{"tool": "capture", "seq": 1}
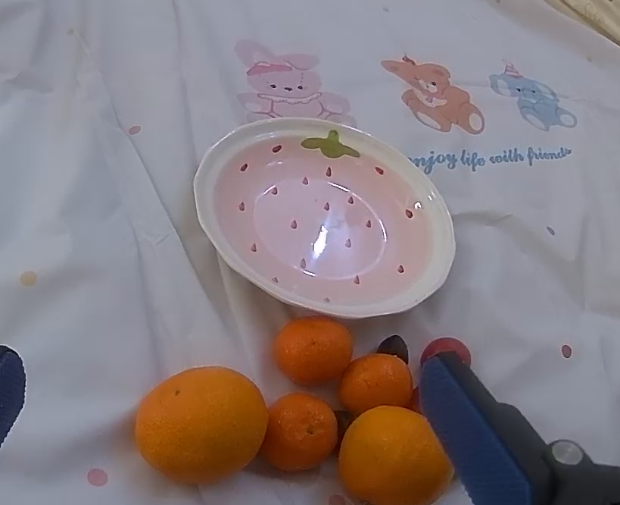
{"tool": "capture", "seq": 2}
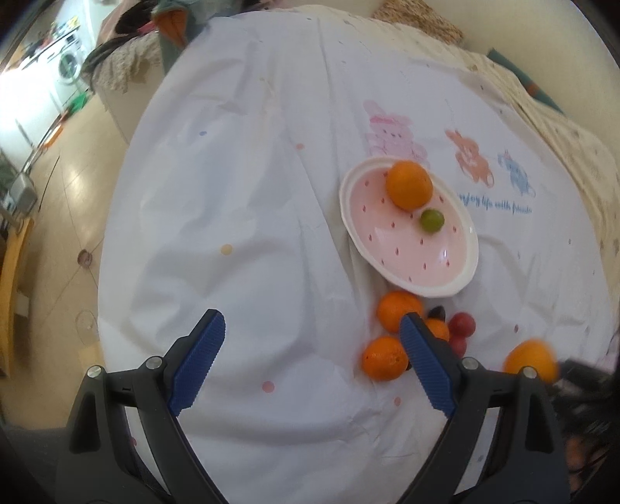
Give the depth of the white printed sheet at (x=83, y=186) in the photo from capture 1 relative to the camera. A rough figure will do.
12 inches
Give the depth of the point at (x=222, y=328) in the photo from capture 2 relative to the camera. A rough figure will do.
4 inches
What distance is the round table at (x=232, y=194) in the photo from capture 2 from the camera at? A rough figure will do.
9 inches
